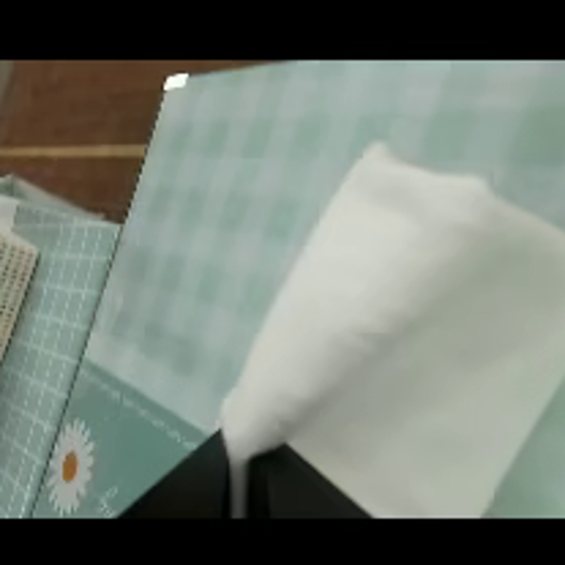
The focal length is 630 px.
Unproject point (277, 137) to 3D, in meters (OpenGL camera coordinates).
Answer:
(-0.006, 0.141, -0.622)

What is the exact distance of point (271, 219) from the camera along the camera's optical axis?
23.67 inches

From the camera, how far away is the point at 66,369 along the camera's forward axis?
2.760ft

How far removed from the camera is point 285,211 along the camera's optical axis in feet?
1.932

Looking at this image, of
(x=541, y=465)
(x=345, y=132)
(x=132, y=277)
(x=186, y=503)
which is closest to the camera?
(x=186, y=503)

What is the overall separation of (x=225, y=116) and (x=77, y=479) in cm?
47.3

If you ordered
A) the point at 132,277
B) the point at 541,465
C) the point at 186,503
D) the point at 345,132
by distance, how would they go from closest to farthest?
the point at 186,503, the point at 541,465, the point at 345,132, the point at 132,277

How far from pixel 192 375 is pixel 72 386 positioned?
0.273m

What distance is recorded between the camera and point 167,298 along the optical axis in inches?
27.62

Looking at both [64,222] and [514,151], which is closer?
[514,151]

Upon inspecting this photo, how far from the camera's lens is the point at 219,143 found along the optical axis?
0.694 meters

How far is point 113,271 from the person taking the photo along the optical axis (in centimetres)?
80.6

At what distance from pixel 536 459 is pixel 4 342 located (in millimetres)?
866

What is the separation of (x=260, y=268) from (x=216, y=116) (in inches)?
8.44

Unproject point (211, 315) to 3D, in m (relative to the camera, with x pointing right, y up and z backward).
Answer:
(-0.073, -0.033, -0.637)

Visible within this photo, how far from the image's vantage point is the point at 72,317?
2.840 ft

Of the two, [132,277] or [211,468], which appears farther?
[132,277]

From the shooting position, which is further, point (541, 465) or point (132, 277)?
point (132, 277)

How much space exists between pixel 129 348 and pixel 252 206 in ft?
0.798

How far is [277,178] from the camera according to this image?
0.609 m

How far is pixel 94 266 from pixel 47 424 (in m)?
0.231

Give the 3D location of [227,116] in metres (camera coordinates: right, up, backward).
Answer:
(-0.060, 0.182, -0.695)

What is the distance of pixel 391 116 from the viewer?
51.6cm
